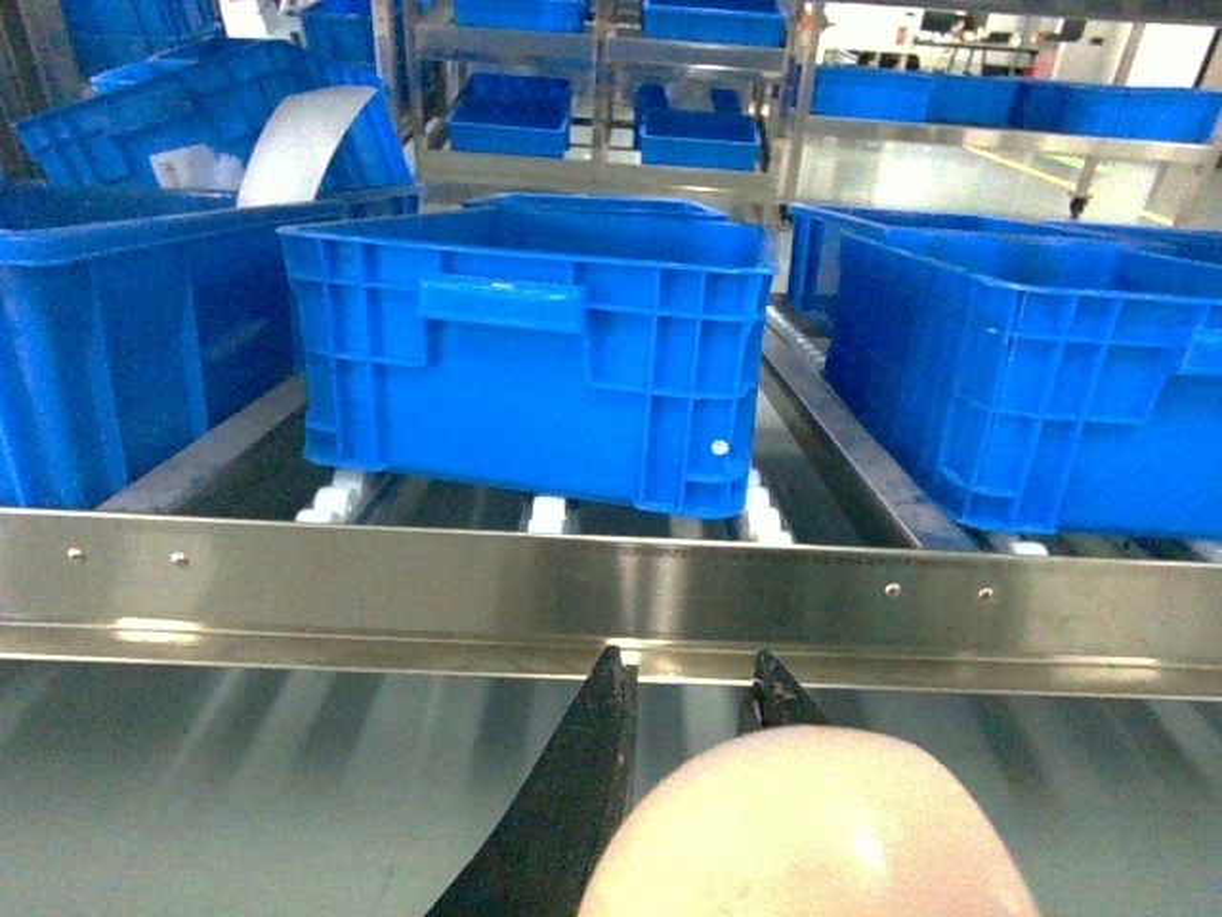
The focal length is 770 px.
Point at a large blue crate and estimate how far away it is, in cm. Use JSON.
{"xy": [527, 348], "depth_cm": 47.0}
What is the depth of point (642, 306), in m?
0.45
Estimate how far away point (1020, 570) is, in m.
0.44
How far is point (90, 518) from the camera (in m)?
0.42
